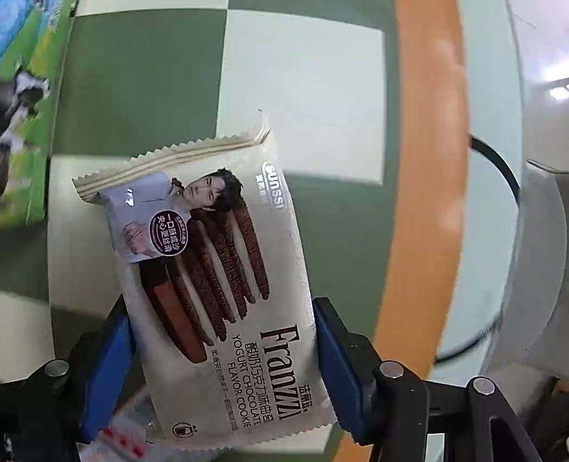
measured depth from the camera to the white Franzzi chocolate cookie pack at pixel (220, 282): 94 mm
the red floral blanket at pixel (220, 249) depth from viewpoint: not visible
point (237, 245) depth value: 93 mm
